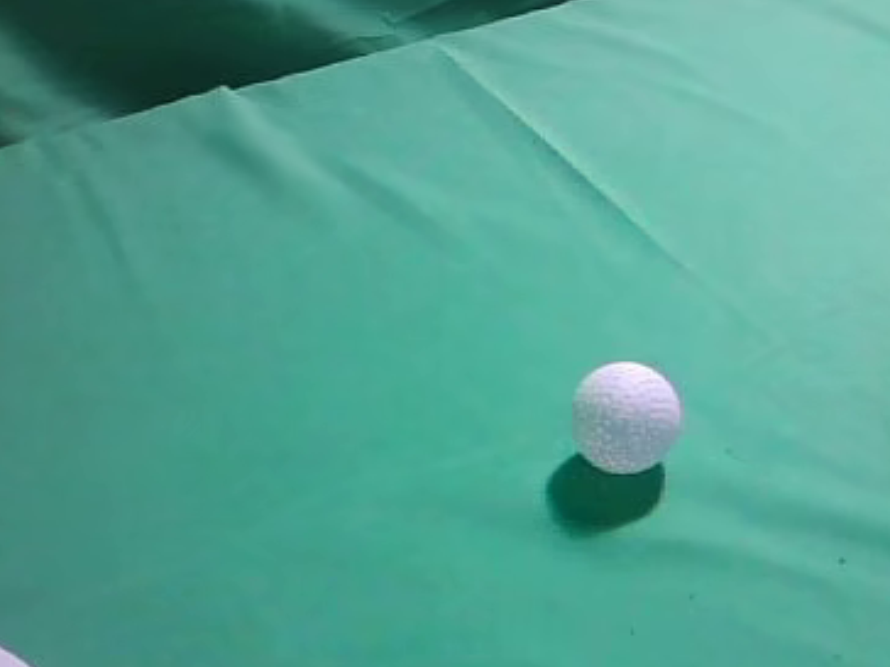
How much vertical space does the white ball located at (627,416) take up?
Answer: Around 1.6 inches
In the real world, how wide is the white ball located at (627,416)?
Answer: Around 1.5 inches
